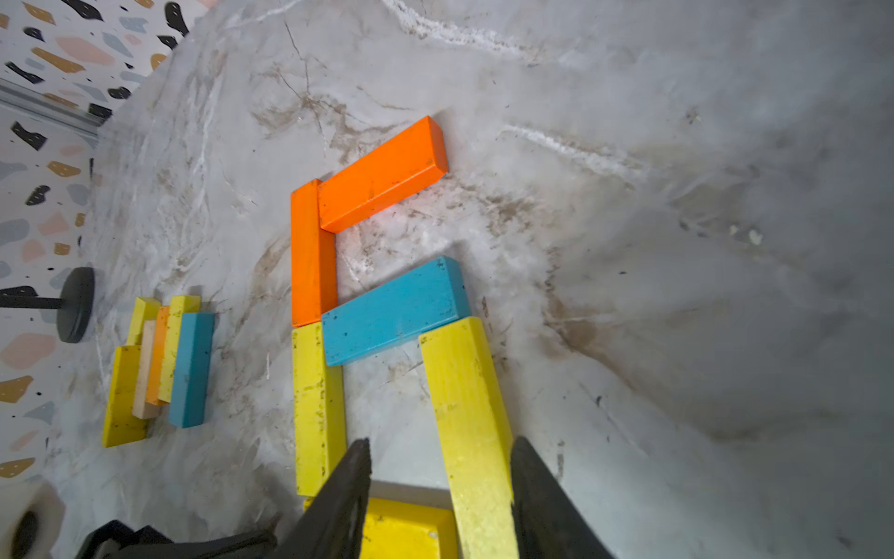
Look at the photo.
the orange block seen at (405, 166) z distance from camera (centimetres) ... 16.9
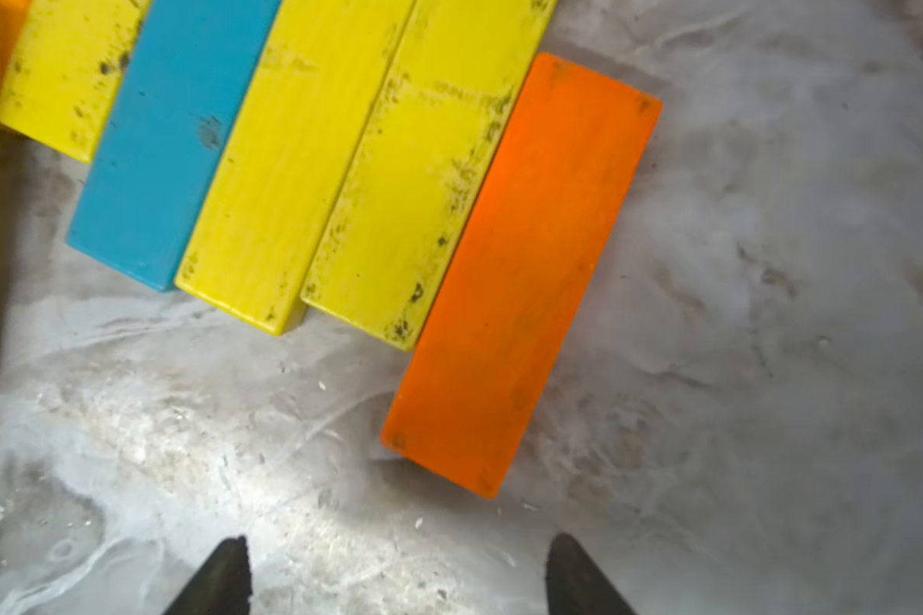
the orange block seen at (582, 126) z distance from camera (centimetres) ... 11.4
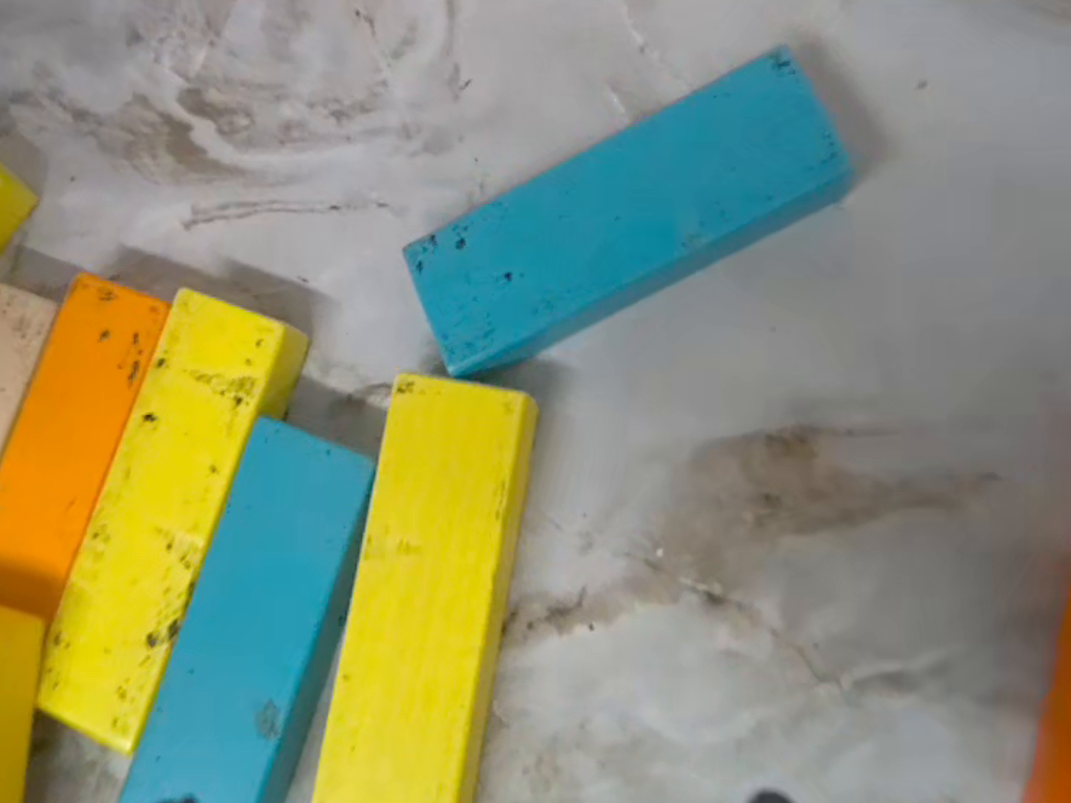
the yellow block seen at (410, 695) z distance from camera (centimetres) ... 18.7
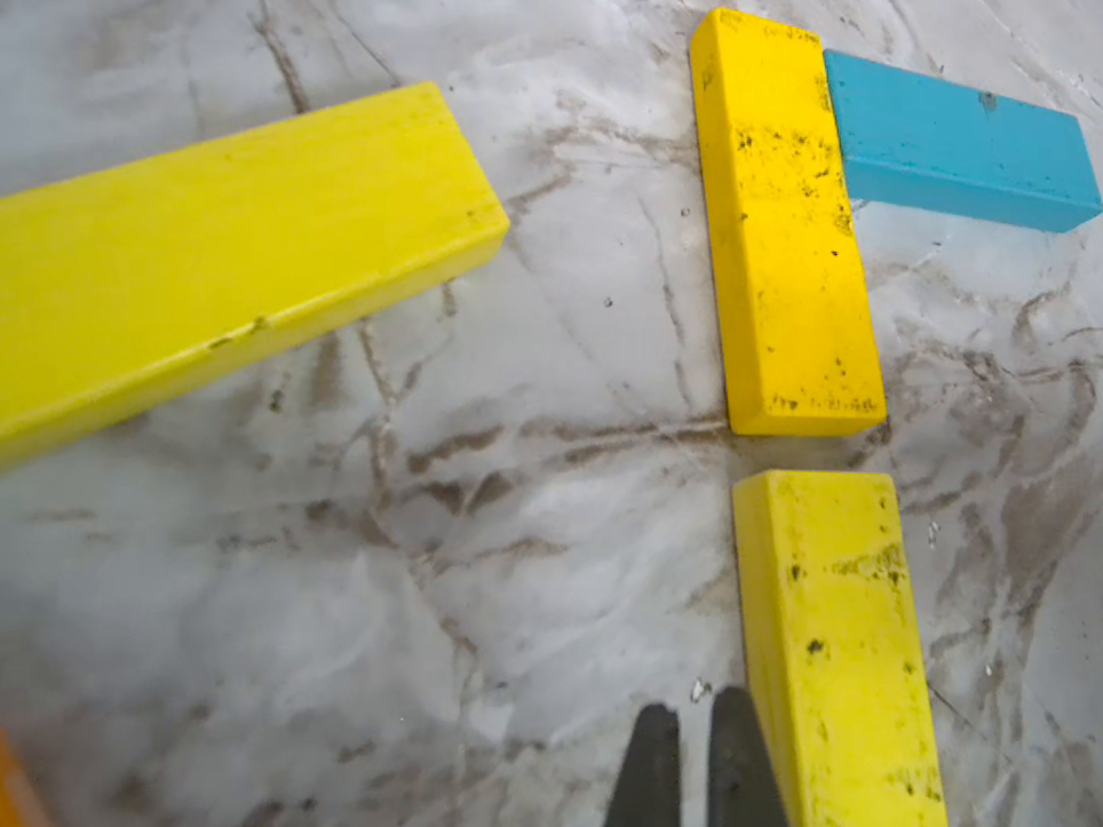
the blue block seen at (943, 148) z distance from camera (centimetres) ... 19.2
